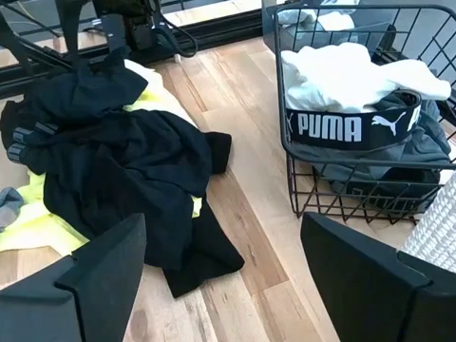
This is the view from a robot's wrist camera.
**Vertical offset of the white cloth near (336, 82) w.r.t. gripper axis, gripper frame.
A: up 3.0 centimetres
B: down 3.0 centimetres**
A

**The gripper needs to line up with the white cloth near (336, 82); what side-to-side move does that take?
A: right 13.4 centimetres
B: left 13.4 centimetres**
A

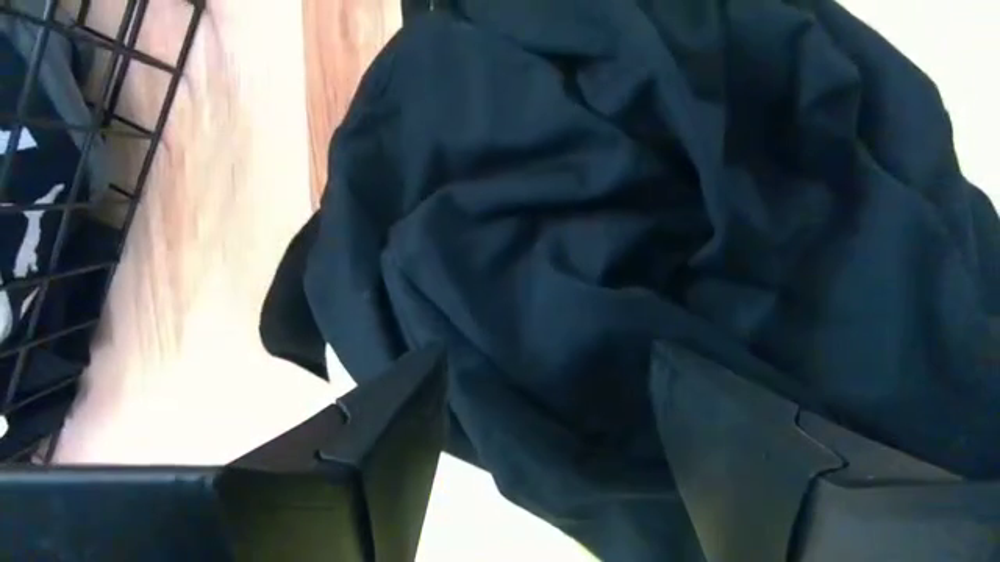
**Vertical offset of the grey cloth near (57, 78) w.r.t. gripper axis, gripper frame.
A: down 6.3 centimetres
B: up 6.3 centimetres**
B

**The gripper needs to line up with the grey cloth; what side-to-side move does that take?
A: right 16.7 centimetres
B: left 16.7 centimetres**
B

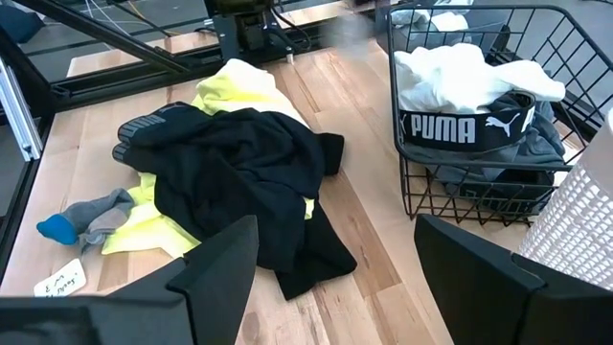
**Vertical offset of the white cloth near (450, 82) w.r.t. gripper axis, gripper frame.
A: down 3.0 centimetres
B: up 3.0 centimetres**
B

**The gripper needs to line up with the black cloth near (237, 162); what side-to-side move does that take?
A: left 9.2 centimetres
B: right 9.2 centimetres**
A

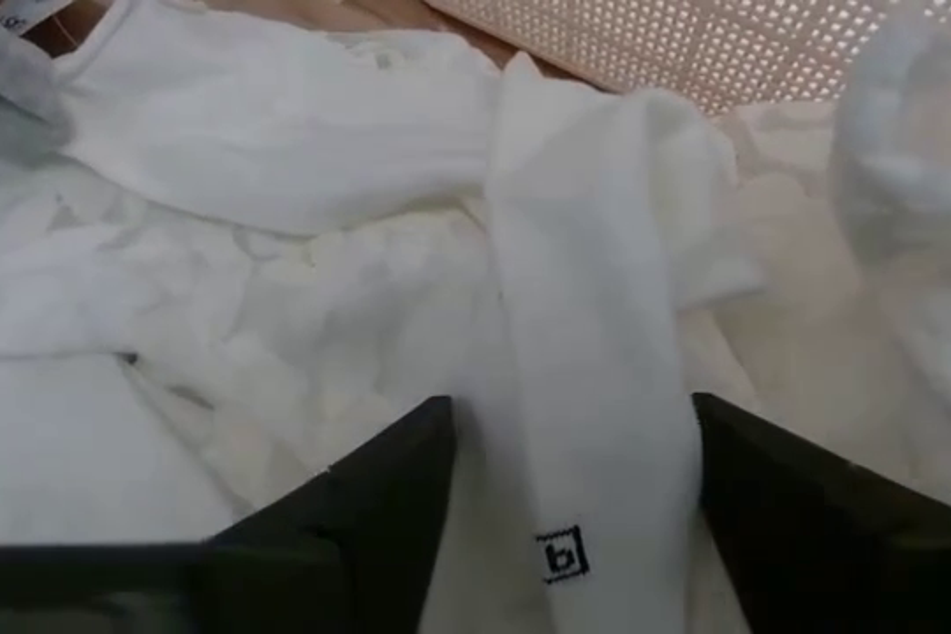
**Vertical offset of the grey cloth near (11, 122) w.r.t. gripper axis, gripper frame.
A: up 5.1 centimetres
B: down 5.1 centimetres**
A

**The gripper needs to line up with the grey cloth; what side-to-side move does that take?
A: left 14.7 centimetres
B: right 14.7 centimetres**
A

